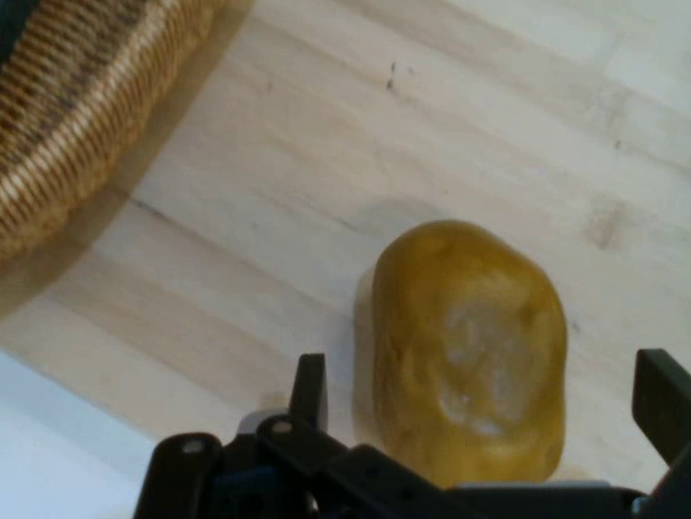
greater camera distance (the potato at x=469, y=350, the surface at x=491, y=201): The surface at x=491, y=201.
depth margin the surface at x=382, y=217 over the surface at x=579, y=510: 6.5 inches.
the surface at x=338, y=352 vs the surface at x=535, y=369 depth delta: 1.9 inches.
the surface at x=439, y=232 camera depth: 8.9 inches.
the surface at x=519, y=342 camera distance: 8.0 inches.
